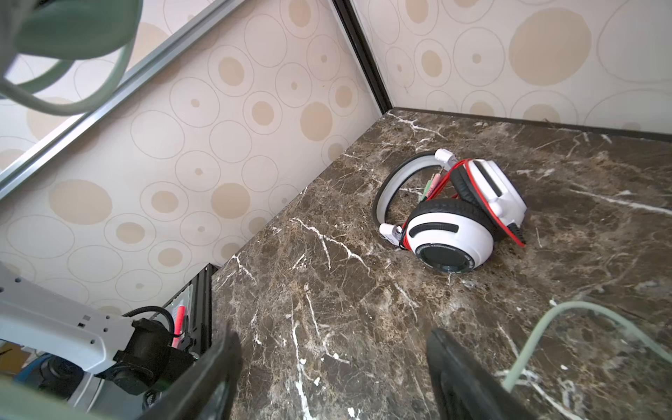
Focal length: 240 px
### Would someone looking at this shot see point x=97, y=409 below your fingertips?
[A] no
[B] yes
B

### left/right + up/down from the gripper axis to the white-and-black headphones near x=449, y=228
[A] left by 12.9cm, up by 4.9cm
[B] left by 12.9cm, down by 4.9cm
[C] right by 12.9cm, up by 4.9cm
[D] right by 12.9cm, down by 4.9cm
D

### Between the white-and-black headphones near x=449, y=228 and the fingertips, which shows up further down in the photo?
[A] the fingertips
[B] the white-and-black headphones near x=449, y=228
A

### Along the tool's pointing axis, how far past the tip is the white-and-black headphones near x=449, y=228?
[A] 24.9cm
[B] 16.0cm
B

